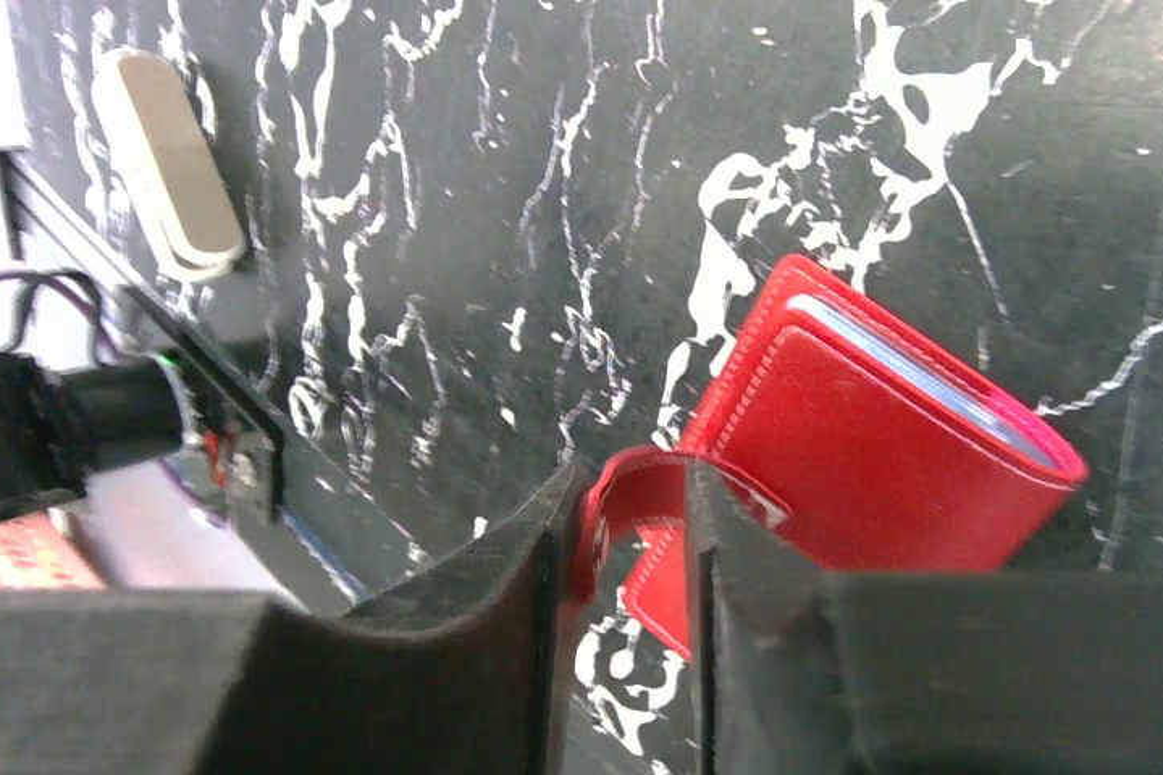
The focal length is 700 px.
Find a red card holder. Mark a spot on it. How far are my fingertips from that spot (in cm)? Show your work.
Where the fingertips would meet: pixel (634, 477), depth ≈ 14.9 cm
Red card holder: pixel (915, 469), depth ≈ 13.8 cm
Ahead = object depth - fingertip depth = 13.8 - 14.9 = -1.1 cm
Right of the fingertips ≈ 5.6 cm
Down from the fingertips ≈ -0.3 cm
Straight-line distance = sqrt(ahead^2 + right^2 + down^2) = sqrt((-1.1)^2 + 5.6^2 + (-0.3)^2) = 5.7 cm
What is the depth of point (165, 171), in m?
0.325
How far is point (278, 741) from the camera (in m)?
0.037
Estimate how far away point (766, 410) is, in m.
0.147
